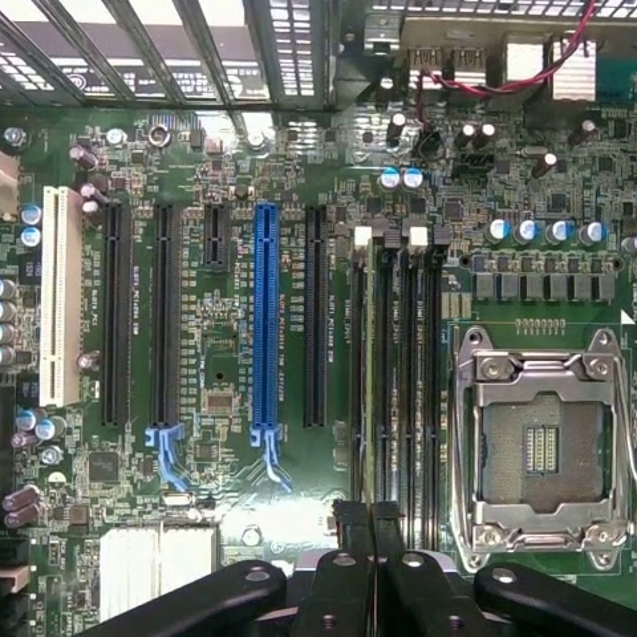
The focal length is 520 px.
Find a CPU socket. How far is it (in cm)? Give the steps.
Position in the image: (543, 458)
Endpoints: (544, 351), (546, 550)
Span in pixels = √((546 - 544)² + (550 - 351)²) = 199 px
Real span ≈ 8.4 cm
Depth = focal length × real span / span in pixels = 520 × 8.4 / 199 = 21.9 cm
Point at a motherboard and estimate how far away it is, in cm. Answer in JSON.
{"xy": [463, 312], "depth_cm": 22.2}
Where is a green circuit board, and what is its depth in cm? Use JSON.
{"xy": [106, 485], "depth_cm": 21.6}
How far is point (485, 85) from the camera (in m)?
0.210
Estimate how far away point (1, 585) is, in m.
0.203
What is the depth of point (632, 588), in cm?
22.3
